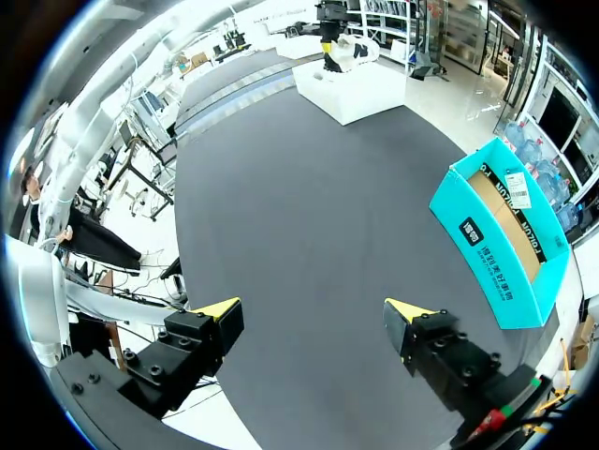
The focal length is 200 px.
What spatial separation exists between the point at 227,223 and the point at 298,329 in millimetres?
342

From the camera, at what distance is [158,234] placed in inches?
63.30

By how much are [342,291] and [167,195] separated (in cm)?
211.1

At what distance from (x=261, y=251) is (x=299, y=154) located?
32.2 cm

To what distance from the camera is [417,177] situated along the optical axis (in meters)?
0.478

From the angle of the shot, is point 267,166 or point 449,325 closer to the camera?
point 449,325

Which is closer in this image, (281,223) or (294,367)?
(294,367)

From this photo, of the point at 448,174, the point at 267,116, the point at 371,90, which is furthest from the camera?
the point at 267,116

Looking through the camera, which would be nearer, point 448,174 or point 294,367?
point 448,174

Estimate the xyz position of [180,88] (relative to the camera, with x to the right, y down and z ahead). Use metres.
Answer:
(-2.800, -2.978, 2.580)

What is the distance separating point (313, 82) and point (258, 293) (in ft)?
2.357

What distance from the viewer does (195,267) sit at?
0.484 metres

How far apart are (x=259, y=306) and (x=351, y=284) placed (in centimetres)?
21.2

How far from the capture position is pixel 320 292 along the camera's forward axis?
406 mm

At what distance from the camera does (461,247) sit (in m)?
0.367

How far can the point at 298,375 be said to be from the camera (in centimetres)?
33.8

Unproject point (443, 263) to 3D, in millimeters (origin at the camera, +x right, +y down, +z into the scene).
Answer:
(300, 77, 379)

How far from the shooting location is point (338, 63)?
1.440ft

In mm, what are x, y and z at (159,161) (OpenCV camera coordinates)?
(-1658, -740, 1539)

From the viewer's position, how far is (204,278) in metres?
0.465

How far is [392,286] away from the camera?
1.261ft

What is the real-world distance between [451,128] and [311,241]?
2208 millimetres

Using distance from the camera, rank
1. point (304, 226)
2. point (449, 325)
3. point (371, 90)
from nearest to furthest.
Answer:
1. point (449, 325)
2. point (304, 226)
3. point (371, 90)
